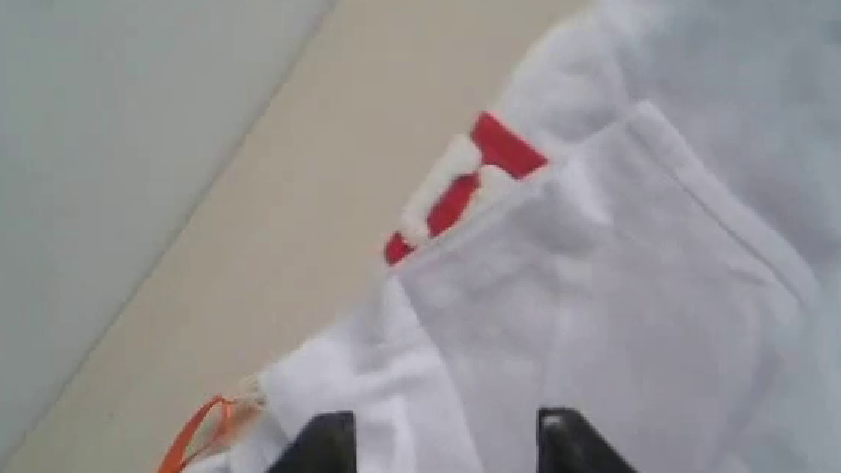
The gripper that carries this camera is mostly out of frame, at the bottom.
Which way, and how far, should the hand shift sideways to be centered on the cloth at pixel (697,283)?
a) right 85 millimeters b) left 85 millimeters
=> a)
